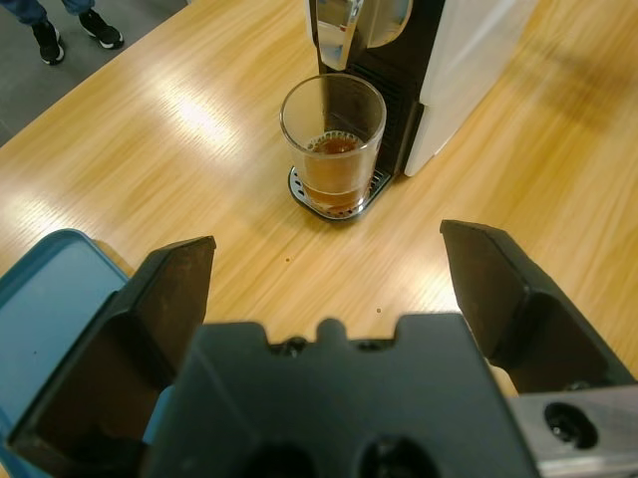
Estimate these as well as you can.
Prompt: How far away from the viewer does the coffee located at column 334, row 179 sit?
Response: ~22.3 cm

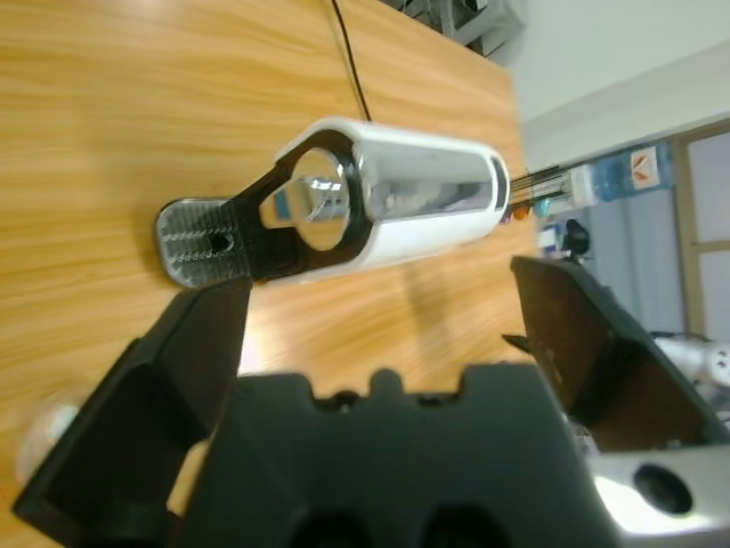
Prompt: How far away from the viewer does the spot at column 58, row 353 sit?
Response: ~25.8 cm

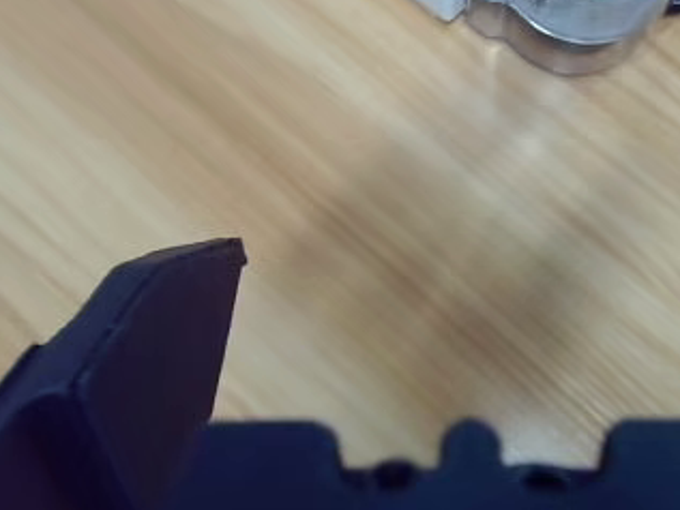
Prompt: How far away from the viewer does the spot at column 575, row 425 sit?
Response: ~22.7 cm

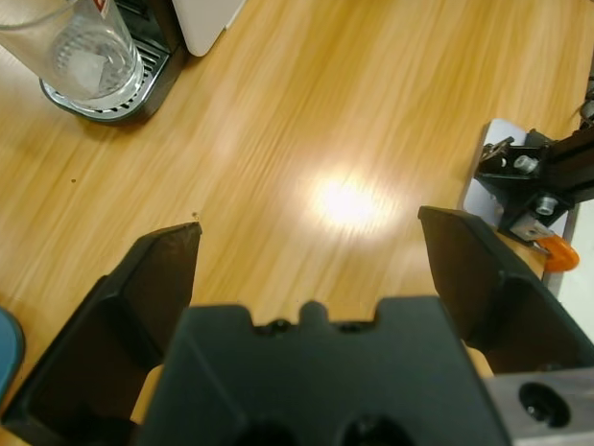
Prompt: How far away from the viewer does the dark drip grate located at column 151, row 66 sit?
Response: ~23.4 cm

